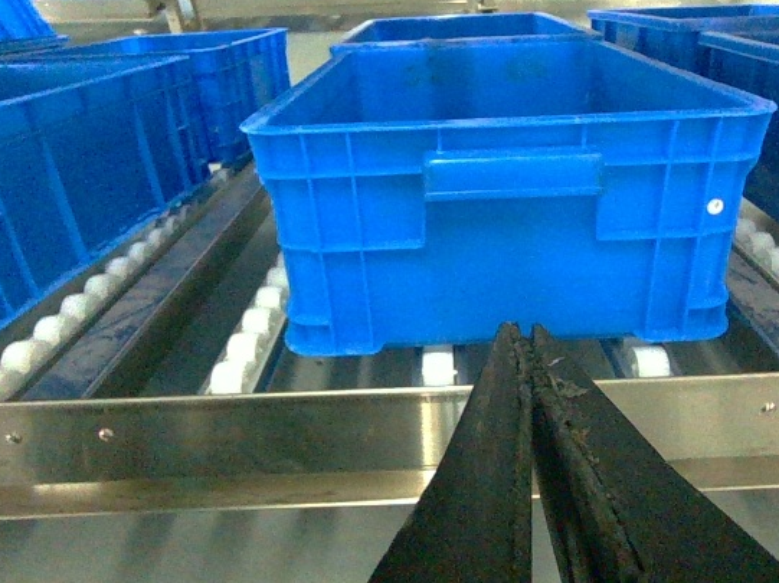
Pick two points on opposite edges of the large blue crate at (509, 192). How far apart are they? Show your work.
Actual size ≈ 28.7 cm
Opposite edges: (274, 203), (743, 182)
Size in pixels = √((743 - 274)² + (203 - 182)²) = 469 px
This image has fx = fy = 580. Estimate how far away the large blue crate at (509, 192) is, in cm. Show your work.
Depth = focal length × actual size / size in pixels = 580 × 28.7 / 469 = 35.5 cm
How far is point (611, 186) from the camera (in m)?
0.347
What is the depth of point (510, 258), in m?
0.368
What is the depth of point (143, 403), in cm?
34.0
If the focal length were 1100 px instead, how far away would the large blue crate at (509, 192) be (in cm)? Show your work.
Depth = focal length × actual size / size in pixels = 1100 × 28.7 / 469 = 67.3 cm
